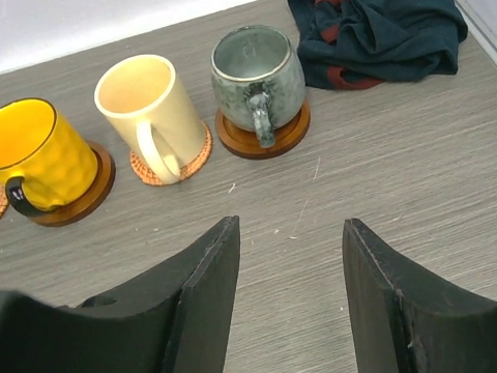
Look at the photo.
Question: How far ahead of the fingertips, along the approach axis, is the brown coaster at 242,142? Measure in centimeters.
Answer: 23.4 cm forward.

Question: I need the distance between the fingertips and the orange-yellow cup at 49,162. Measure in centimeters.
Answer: 33.2 cm in a straight line.

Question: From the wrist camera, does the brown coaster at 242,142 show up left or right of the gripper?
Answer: That's left.

